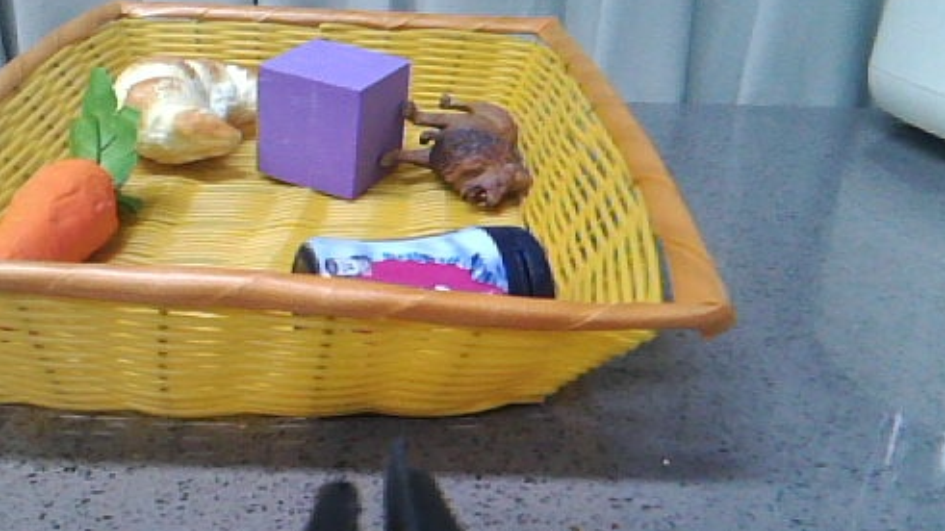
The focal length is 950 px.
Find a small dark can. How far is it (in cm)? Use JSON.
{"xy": [426, 260], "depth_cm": 29.8}
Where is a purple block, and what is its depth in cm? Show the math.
Location: (333, 114)
Edges: (258, 102), (403, 134)
Apparent span = sqrt((403 - 258)^2 + (134 - 102)^2) = 148 px
True span: about 8.0 cm
Depth = focal length * true span / apparent span = 950 * 8.0 / 148 = 51.4 cm
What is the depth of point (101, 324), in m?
0.258
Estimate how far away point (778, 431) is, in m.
0.310
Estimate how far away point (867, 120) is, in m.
0.712
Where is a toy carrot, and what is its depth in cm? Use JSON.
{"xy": [62, 202], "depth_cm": 38.3}
